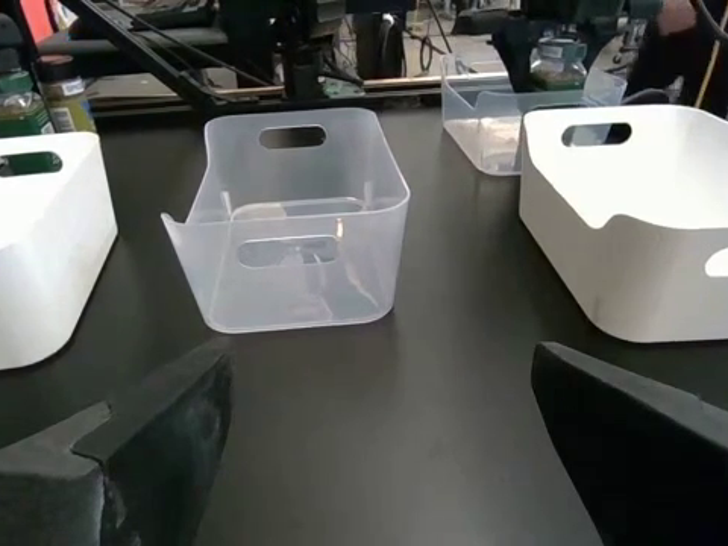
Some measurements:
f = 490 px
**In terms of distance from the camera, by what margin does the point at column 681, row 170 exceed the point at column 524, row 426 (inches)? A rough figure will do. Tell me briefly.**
6 inches.

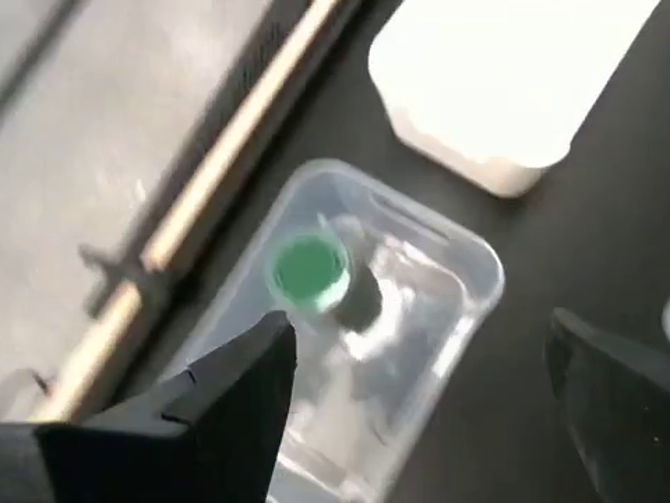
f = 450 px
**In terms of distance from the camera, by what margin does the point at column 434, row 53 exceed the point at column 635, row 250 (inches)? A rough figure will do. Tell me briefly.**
2 inches.

